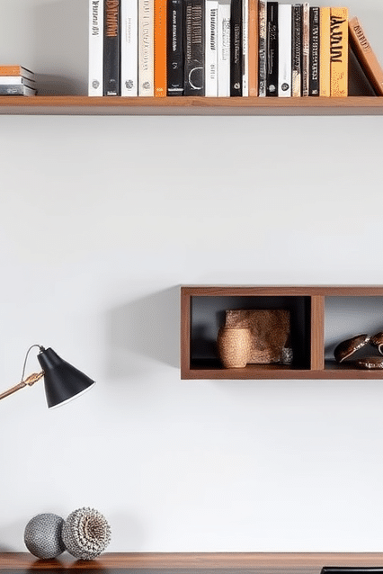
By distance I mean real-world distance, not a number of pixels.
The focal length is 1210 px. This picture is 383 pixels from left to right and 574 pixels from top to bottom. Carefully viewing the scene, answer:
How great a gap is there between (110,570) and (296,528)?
1.60 ft

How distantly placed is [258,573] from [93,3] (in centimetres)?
136

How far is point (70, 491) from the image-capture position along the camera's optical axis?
3002mm

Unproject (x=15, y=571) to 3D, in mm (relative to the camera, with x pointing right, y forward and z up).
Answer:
(-412, 2819, -668)

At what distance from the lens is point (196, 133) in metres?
2.98

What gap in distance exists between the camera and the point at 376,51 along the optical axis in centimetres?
297

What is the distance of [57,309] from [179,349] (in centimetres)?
32

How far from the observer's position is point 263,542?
2.99 metres

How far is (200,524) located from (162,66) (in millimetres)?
1119

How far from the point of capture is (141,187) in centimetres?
299

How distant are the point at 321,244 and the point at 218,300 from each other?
0.29 meters

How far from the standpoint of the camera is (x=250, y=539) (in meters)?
2.99

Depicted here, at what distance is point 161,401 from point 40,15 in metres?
0.99

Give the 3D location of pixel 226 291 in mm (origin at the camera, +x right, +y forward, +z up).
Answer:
(80, 2791, -12)

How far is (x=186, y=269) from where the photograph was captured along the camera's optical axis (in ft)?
9.80

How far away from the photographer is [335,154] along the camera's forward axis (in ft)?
9.77

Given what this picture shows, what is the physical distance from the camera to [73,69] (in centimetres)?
298

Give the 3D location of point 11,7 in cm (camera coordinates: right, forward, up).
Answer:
(-44, 299, 68)
